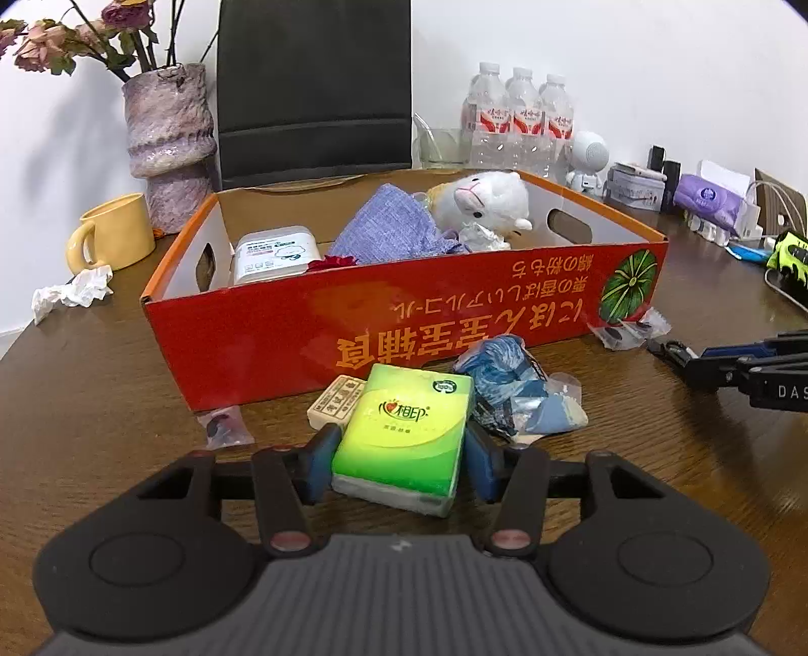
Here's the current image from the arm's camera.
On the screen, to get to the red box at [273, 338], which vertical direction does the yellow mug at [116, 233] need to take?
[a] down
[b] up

a

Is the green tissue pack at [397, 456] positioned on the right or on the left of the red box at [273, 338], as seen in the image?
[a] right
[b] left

a

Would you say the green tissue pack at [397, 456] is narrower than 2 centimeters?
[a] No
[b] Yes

a

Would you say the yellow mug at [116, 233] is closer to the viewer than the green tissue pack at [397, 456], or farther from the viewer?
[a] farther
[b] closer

a

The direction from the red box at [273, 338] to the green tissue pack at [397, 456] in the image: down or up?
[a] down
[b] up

a

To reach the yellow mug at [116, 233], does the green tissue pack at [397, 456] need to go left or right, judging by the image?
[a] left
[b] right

a

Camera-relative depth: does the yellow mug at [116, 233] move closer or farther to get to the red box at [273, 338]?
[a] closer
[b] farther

a

